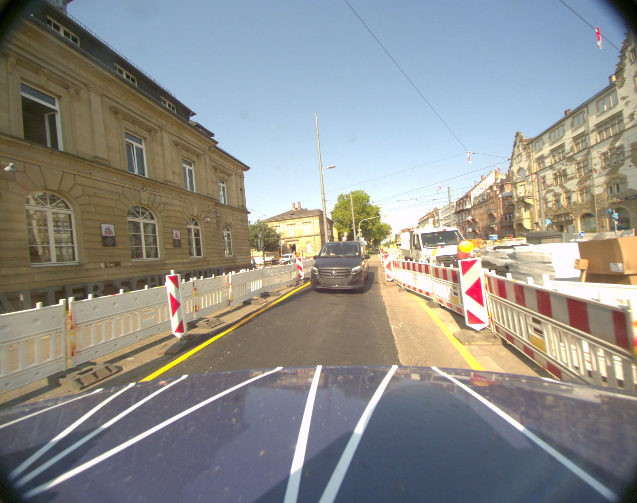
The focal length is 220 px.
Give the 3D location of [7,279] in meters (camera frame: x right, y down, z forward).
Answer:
(-9.79, 0.80, 7.02)

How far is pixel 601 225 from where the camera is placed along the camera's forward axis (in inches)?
1169

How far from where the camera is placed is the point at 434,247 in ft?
33.0

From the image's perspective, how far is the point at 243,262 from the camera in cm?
2028

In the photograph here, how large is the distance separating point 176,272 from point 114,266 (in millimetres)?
3143

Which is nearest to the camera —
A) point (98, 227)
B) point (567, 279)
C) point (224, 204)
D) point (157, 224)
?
point (567, 279)

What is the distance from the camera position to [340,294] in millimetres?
8063

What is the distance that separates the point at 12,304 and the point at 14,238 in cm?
213

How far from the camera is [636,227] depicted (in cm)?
2572

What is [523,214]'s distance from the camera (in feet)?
142

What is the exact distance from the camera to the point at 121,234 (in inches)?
403

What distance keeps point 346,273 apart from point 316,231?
40.5 metres

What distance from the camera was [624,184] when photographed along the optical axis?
1057 inches

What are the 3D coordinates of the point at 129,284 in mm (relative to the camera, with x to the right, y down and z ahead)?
(-8709, 1375, 10253)

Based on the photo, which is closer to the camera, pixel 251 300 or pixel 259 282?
pixel 251 300

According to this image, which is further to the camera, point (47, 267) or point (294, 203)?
point (294, 203)

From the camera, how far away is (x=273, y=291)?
8.95m

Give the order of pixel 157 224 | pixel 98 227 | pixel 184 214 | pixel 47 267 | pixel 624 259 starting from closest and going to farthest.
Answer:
pixel 624 259, pixel 47 267, pixel 98 227, pixel 157 224, pixel 184 214

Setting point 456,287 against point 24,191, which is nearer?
point 456,287

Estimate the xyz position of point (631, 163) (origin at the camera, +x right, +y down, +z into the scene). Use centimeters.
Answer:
(3578, -1040, 2564)

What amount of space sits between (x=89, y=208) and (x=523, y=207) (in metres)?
59.5

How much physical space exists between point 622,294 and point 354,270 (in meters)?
5.77

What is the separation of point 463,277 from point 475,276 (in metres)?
0.18
